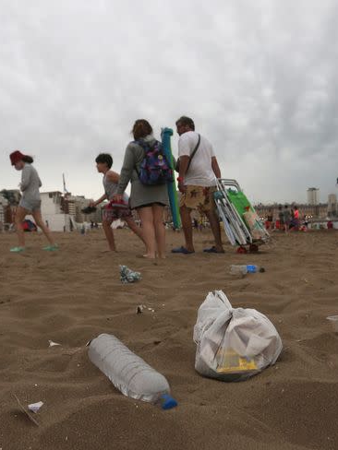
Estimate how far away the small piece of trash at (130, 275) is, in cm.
346.9
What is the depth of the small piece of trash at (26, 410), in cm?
127.8
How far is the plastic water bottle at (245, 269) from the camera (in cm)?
366.0
